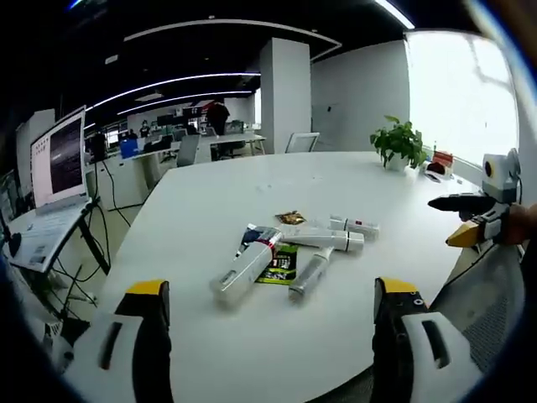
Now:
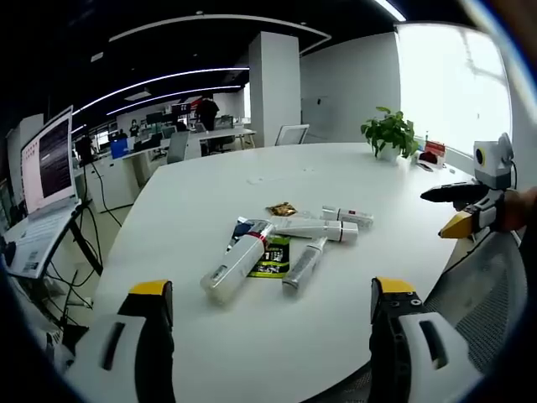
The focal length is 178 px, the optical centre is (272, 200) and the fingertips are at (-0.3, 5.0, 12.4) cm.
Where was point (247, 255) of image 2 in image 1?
[256, 262]
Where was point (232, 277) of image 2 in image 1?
[241, 282]
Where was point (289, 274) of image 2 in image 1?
[295, 282]
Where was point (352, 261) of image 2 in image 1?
[358, 270]
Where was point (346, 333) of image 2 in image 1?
[349, 340]
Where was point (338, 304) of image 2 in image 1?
[342, 311]
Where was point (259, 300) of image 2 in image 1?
[266, 305]
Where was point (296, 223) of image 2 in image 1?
[304, 232]
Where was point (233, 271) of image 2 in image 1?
[242, 276]
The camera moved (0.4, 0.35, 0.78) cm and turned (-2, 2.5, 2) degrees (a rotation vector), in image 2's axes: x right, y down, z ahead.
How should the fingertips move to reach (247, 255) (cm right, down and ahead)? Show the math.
Same point in image 1: (256, 262)
Lens distortion: small
Without the rotation = (256, 262) rotated by (2, -2.5, -2) degrees = (250, 256)
Parallax in x = 250 - 247 = 3 px, too small to triangulate
Depth by eye: about 26.6 cm
Right of the camera: about -3.9 cm
Down from the camera: about 8.6 cm
Offset = (right, down, depth) - fingertips = (-3.9, 8.6, 26.6) - (-0.3, 5.0, 12.4) = (-3.6, 3.6, 14.2) cm
Would closing now pinch that exact spot? no
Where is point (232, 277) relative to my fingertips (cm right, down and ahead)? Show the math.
Same point in image 1: (241, 282)
Lens distortion: small
Without the rotation = (241, 282) rotated by (2, -2.5, -2) degrees = (236, 276)
Parallax in x = 236 - 232 = 4 px, too small to triangulate
Depth by eye: about 23.3 cm
Right of the camera: about -5.7 cm
Down from the camera: about 10.9 cm
Offset = (right, down, depth) - fingertips = (-5.7, 10.9, 23.3) - (-0.3, 5.0, 12.4) = (-5.4, 5.9, 10.9) cm
Would closing now pinch that exact spot? no
